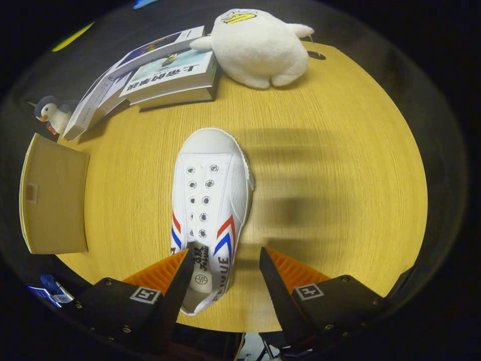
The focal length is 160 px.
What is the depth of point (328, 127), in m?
0.190
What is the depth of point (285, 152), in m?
0.201
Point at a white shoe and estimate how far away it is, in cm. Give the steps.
Position in the image: (212, 189)
Endpoints: (172, 218), (242, 226)
Span in the image = √((242 - 172)² + (226 - 218)²) = 70 px
Real span ≈ 7.1 cm
Depth = focal length × real span / span in the image = 160 × 7.1 / 70 = 16.2 cm
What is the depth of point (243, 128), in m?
0.218
